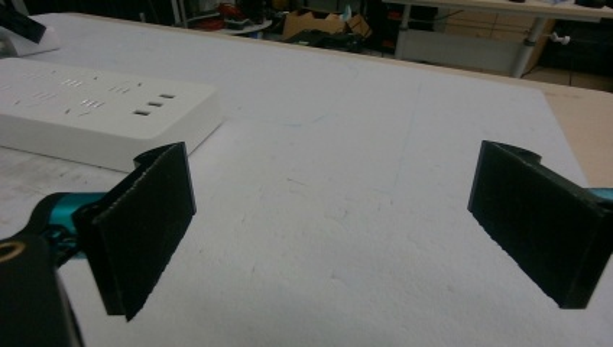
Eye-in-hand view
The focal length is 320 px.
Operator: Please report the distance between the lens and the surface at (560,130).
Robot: From the lens, the surface at (560,130) is about 26.6 centimeters away.
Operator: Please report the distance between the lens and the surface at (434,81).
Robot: From the lens, the surface at (434,81) is about 35.0 centimeters away.
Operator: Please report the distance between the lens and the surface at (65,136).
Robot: From the lens, the surface at (65,136) is about 19.7 centimeters away.
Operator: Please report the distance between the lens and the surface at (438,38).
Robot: From the lens, the surface at (438,38) is about 164.0 centimeters away.
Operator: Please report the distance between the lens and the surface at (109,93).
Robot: From the lens, the surface at (109,93) is about 23.0 centimeters away.
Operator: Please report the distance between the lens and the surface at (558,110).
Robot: From the lens, the surface at (558,110) is about 30.4 centimeters away.
